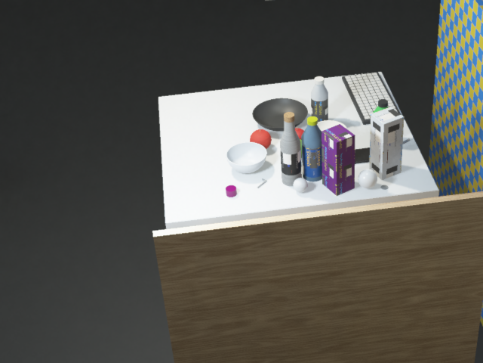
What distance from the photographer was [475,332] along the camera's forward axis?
7.598 feet

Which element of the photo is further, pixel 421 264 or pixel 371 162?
pixel 371 162

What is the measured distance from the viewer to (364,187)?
251.0 centimetres

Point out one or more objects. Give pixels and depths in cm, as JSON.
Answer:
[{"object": "keyboard", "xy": [367, 94], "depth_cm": 291.8}, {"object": "bowl", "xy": [275, 113], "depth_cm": 288.0}]

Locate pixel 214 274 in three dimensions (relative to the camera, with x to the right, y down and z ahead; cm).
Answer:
(-6.5, 22.6, 209.5)

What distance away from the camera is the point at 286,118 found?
8.008ft

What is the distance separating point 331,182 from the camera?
250.6 cm

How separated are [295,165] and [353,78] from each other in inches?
24.62

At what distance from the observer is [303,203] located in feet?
8.17

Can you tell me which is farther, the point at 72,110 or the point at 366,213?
the point at 72,110

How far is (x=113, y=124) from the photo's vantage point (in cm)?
407.9

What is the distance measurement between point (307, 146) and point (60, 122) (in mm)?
1939

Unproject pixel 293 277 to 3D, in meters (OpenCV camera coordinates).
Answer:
(0.127, 0.237, 2.128)

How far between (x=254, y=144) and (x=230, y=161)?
0.12 m

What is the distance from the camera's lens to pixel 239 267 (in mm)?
2089

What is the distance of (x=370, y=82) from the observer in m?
2.98

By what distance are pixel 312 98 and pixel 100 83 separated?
190.5cm

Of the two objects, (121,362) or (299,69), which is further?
(299,69)
